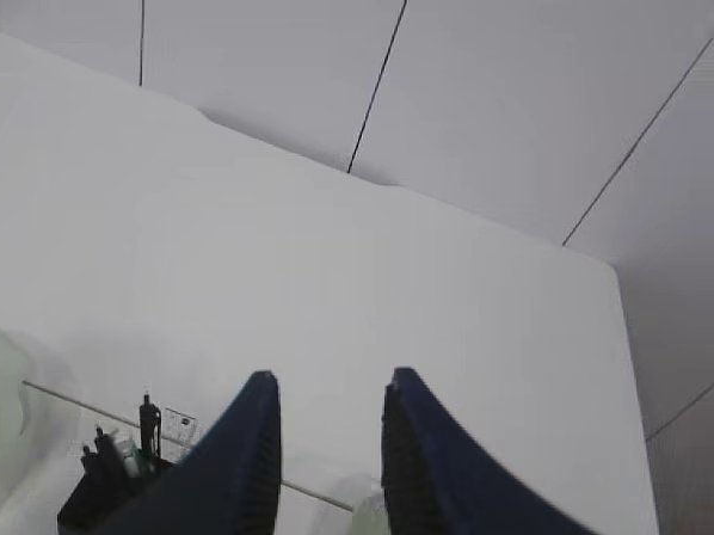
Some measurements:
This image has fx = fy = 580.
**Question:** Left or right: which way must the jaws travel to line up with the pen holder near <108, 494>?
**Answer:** left

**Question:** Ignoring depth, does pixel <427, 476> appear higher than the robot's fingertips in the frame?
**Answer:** no

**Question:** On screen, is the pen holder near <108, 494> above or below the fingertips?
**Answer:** below

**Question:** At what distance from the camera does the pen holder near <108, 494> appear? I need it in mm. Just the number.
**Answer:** 459

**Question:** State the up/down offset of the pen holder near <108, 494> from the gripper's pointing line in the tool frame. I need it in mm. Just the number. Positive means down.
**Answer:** +281

